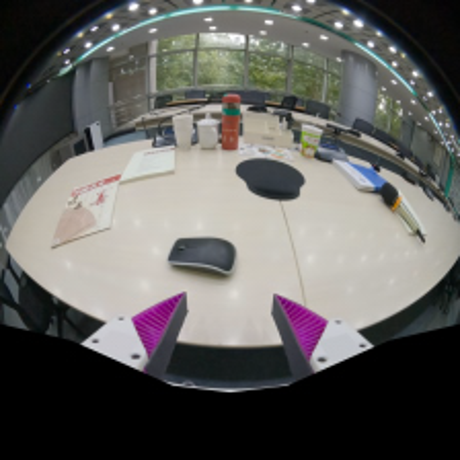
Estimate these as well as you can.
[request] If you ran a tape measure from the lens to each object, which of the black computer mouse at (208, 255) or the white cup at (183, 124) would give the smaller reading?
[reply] The black computer mouse
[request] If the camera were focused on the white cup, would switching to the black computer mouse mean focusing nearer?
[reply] Yes
